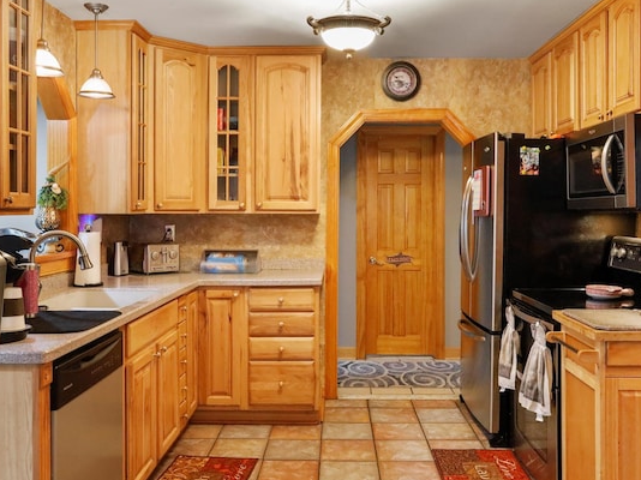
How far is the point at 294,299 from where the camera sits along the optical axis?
156 inches

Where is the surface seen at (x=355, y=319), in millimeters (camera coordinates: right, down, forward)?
(332, 746, 5841)

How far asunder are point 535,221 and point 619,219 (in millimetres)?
509

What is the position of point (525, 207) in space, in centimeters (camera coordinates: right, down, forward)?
(117, -19, 355)

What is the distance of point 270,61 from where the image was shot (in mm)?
4230

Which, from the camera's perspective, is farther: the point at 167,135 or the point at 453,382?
the point at 453,382

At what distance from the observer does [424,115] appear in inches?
180

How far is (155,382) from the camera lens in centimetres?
304

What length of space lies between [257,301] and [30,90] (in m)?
1.94

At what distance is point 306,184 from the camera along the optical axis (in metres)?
4.23

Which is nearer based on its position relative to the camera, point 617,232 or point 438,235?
point 617,232

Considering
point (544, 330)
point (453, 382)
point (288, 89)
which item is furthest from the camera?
point (453, 382)

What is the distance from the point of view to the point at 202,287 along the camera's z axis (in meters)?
3.93

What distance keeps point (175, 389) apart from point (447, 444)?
5.23ft

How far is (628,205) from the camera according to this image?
9.18 ft

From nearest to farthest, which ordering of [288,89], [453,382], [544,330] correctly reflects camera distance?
[544,330] < [288,89] < [453,382]

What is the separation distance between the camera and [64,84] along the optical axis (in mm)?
3564

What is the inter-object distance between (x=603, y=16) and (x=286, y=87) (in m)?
1.97

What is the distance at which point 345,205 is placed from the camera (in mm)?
5832

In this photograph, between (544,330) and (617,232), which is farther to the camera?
(617,232)

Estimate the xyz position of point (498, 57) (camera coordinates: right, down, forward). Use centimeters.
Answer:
(129, -133, 451)

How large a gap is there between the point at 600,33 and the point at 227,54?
2.32 metres

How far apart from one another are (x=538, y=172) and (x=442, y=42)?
1.17 m
